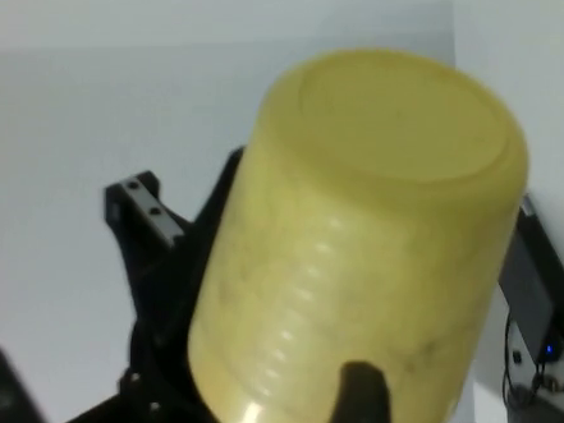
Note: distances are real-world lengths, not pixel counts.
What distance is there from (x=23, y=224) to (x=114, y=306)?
0.507 ft

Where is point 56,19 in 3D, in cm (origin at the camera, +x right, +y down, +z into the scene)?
(-26.5, -22.7, 91.6)

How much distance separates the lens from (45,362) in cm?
99.2

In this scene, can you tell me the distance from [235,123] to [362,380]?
936 millimetres

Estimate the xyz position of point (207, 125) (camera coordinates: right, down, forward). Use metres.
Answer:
(-0.098, -0.114, 1.023)

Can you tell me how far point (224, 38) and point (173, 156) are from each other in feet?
0.565

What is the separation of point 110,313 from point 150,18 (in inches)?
14.85

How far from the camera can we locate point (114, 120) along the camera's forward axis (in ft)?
3.295

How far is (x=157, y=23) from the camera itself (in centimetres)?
95.3

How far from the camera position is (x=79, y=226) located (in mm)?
994

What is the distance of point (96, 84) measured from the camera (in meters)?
1.001

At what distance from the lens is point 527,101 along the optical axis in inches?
34.12

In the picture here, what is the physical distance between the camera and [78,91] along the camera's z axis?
998 millimetres

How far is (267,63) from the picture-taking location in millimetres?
1037

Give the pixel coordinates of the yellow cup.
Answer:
(365, 276)
